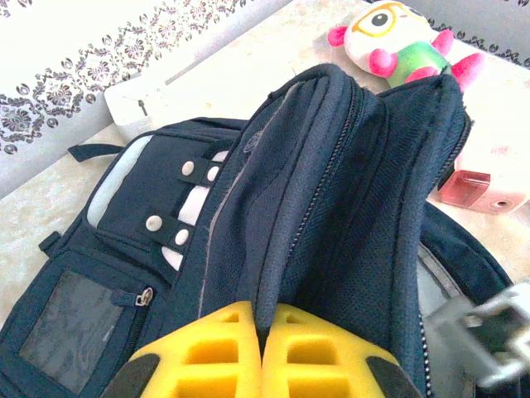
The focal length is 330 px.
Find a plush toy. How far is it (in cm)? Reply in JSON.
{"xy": [385, 41], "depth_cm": 43.0}
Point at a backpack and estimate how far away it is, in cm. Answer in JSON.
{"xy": [293, 205], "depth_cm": 8.3}
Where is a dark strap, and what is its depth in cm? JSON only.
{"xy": [46, 244], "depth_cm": 38.5}
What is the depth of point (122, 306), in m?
0.279
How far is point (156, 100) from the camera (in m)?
0.458
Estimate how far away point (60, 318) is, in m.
0.290
